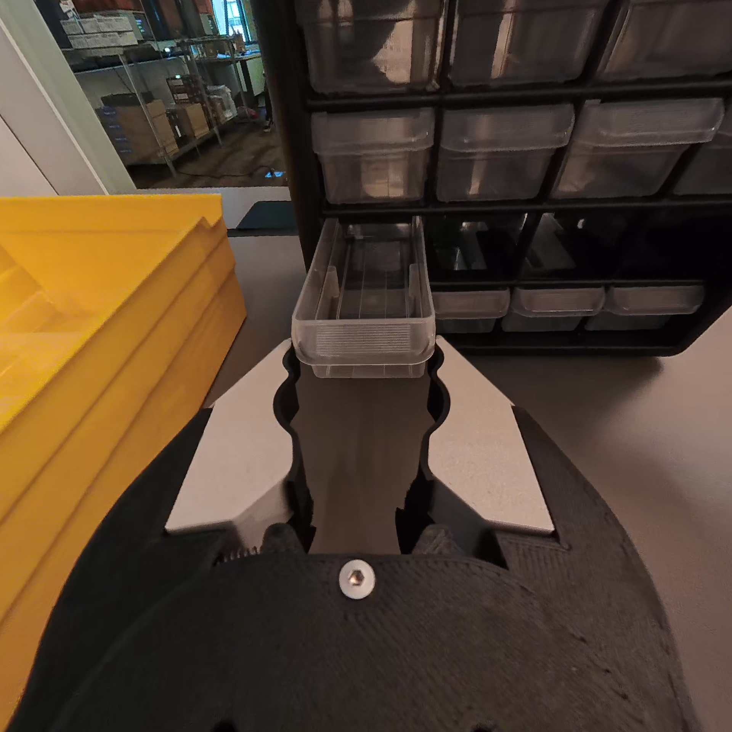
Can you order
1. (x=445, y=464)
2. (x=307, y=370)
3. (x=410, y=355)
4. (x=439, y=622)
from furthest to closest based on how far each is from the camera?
(x=307, y=370) → (x=410, y=355) → (x=445, y=464) → (x=439, y=622)

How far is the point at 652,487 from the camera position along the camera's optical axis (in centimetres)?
17.2

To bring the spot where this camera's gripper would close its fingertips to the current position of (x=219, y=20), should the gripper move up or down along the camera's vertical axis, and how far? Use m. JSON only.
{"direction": "up", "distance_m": 4.059}

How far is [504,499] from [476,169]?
0.508 feet

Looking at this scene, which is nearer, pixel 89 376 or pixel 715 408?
pixel 89 376

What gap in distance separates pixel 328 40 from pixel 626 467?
257mm

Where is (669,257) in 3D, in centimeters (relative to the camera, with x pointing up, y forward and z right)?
(6.6, 18.7, 18.5)

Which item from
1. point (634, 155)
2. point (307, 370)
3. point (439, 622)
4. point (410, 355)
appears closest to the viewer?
point (439, 622)

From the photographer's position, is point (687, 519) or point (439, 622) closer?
point (439, 622)

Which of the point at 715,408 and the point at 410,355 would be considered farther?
the point at 715,408

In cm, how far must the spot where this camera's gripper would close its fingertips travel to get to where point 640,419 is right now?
19.3

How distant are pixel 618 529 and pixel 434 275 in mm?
167

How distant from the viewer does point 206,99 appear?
11.034 feet

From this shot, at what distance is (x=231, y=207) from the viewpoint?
469mm

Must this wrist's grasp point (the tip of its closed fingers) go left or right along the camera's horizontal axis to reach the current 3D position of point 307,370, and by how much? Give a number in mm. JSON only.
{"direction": "left", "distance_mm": 45}

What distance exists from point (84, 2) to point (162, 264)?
4008mm

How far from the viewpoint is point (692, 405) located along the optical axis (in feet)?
0.673

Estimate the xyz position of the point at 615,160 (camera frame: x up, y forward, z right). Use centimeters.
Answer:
(9.8, 14.7, 11.9)

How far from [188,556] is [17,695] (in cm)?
13.9

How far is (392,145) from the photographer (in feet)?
0.453

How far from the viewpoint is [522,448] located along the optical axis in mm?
78

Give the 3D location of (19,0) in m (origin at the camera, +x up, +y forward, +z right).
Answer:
(2.287, 1.924, -2.170)

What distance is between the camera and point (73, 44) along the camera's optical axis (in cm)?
223.0

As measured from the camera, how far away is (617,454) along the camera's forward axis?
0.609ft

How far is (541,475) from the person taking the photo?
71 mm

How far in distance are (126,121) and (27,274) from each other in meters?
3.584

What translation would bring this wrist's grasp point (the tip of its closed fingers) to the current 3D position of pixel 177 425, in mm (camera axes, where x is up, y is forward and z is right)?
(-52, 42, -119)
